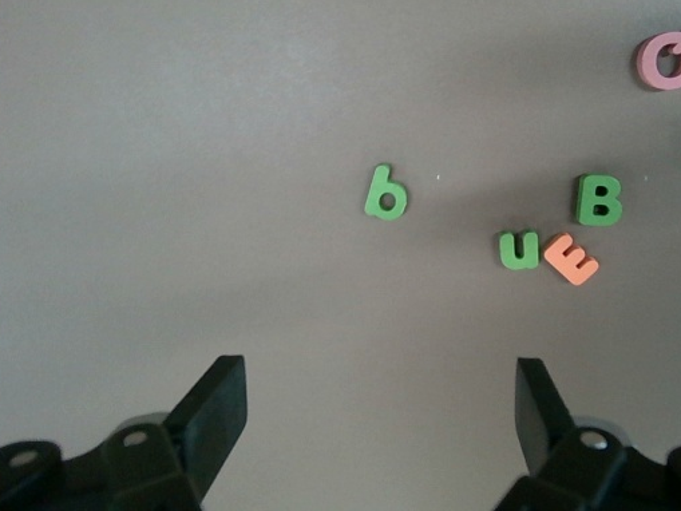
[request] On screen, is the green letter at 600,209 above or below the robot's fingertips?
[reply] above
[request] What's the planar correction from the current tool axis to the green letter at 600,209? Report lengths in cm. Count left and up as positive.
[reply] -12.7, 4.0
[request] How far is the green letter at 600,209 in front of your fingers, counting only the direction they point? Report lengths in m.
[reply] 0.163
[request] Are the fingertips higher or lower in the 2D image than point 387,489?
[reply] higher
